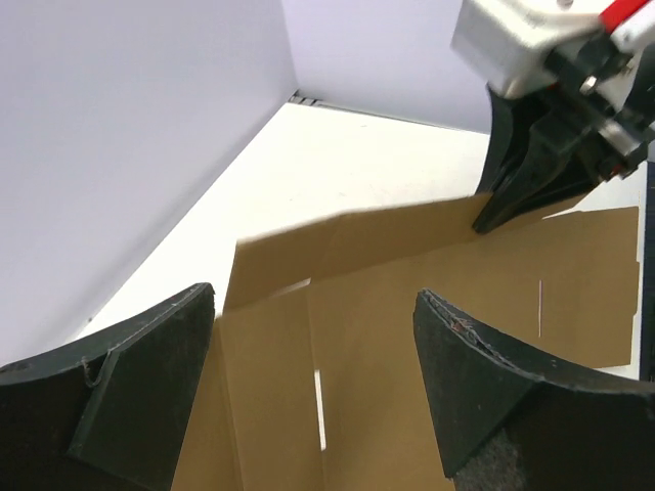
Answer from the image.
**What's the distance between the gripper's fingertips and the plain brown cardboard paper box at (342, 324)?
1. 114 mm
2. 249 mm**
1. 114 mm

